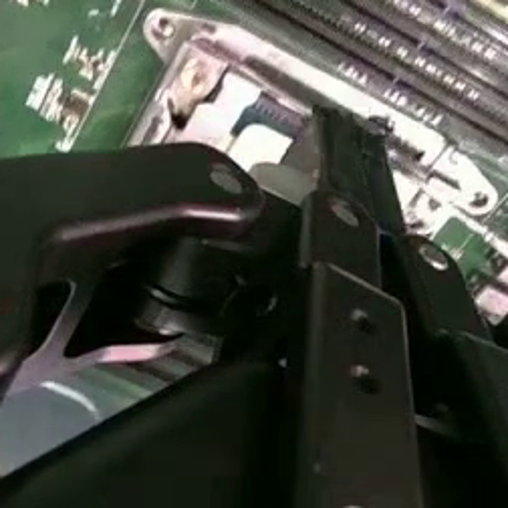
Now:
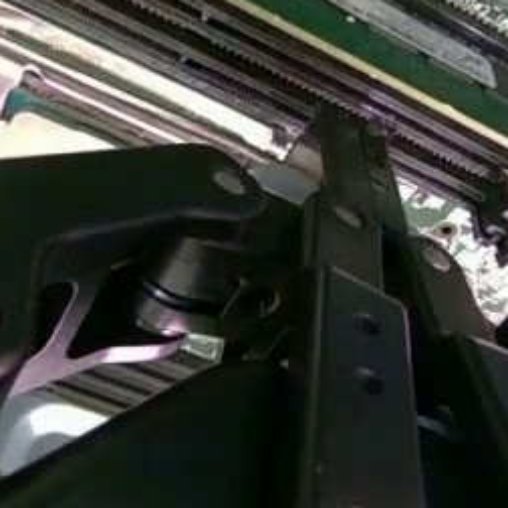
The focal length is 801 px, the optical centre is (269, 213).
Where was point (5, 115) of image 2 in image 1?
[234, 130]
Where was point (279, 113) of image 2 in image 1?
[462, 127]
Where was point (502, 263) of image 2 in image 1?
out of view
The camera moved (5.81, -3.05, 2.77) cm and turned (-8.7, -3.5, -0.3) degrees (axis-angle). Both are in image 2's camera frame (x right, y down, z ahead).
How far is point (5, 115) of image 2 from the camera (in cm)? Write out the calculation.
Match in image 1: (234, 130)
Lens distortion: small
With the camera's turn undone = (234, 130) rotated by (8.7, 3.5, 0.3) degrees = (284, 4)
Shift in x = 284 − 5 = 279 px
Pixels from centre = 284 − 269 = 15 px
Depth = (focal length × move right − pixels from centre × move ahead) ÷ shift = (801 × 5.81 − 15 × 2.77) ÷ 279 = (4653.81 − 41.55) ÷ 279 = 4612.26 ÷ 279 = 16.5 cm
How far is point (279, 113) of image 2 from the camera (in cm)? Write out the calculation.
Match in image 1: (462, 127)
Lens distortion: small
With the camera's turn undone = (462, 127) rotated by (8.7, 3.5, 0.3) degrees = (522, 0)
Shift in x = 522 − 279 = 243 px
Pixels from centre = 522 − 269 = 253 px
Depth = (focal length × move right − pixels from centre × move ahead) ÷ shift = (801 × 5.81 − 253 × 2.77) ÷ 243 = (4653.81 − 700.81) ÷ 243 = 3953 ÷ 243 = 16.3 cm
